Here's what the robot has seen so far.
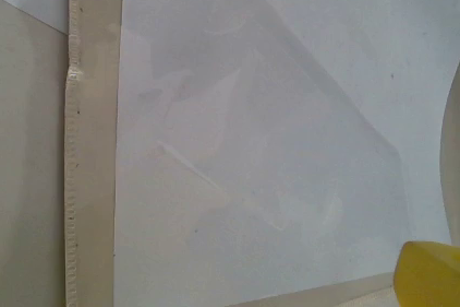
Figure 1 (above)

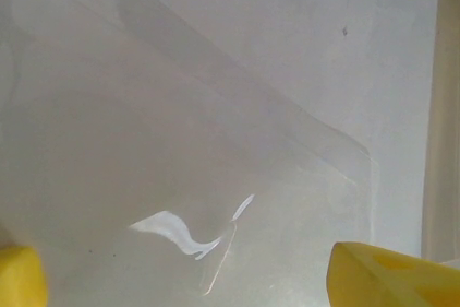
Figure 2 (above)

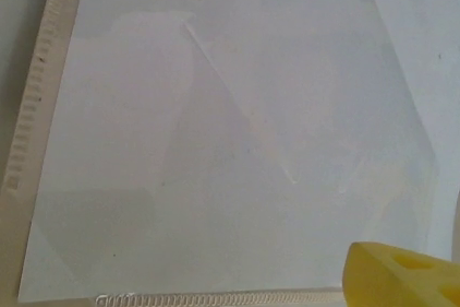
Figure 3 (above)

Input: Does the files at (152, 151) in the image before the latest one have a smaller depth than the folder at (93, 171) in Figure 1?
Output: Yes
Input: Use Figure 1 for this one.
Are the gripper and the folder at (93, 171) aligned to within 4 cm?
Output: Yes
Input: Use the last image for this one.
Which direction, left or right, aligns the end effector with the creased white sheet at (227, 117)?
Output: Right
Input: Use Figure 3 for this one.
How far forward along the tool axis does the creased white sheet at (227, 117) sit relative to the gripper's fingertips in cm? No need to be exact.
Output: Approximately 4 cm
